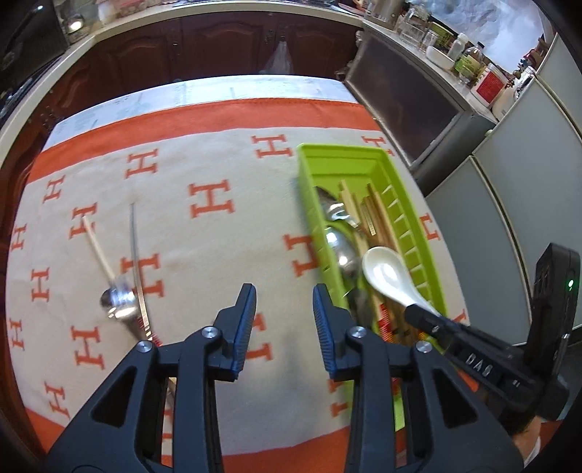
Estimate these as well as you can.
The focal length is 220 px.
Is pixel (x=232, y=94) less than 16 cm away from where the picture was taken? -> No.
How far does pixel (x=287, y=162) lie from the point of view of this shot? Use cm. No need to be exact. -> 27 cm.
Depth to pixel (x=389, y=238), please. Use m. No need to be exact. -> 0.24 m.
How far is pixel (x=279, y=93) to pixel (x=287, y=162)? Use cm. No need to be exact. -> 18 cm.
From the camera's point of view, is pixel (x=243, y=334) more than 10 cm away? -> No.
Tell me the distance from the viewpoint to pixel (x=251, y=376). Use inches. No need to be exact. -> 6 in.
